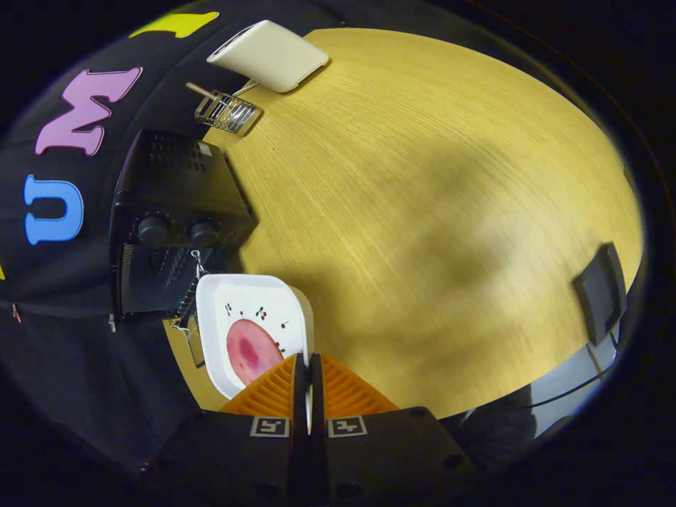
Which of the spot at pixel x=330, y=172 or the spot at pixel x=474, y=234 is the shorter distance from the camera? The spot at pixel x=474, y=234 is closer to the camera.
Say which is more distant from the camera: the toaster oven at x=176, y=210 or the spot at pixel x=489, y=307. The toaster oven at x=176, y=210 is farther.
Which is closer to where the photo was taken from, the spot at pixel x=193, y=118 or the spot at pixel x=351, y=246? The spot at pixel x=351, y=246 sits closer.
depth from camera for the spot at pixel x=131, y=217
Give it in cm. Around 16.0 cm.
Could you tell me how far apart the toaster oven at x=176, y=210 and the spot at pixel x=131, y=217 really are, in cm? That's roughly 5.3 cm.
depth of the spot at pixel x=464, y=298
Give it in cm. 17.4 cm from the camera.
